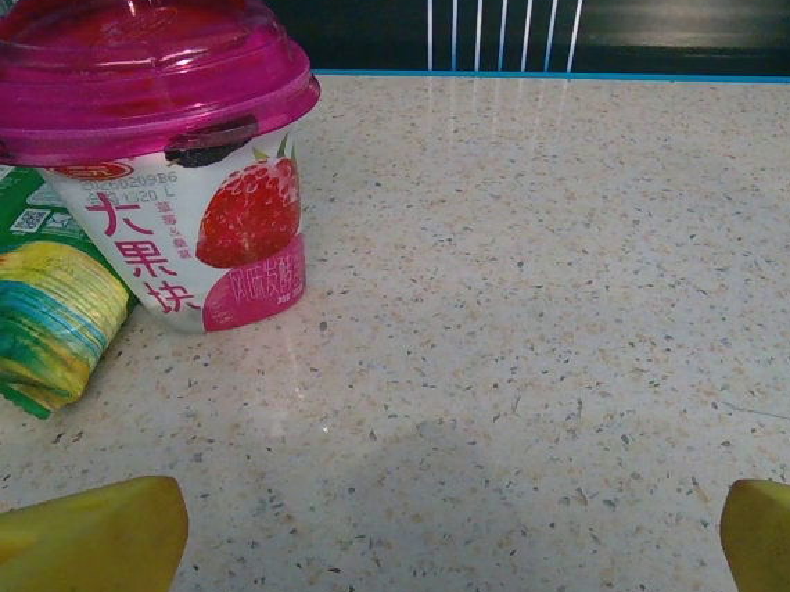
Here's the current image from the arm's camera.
What side-to-side motion aligns the claw with the green packet near (50,312) in millimeters?
=> Left 149 mm.
How far forward until the jaws are level with the green packet near (50,312) in millimeters?
=> 106 mm.
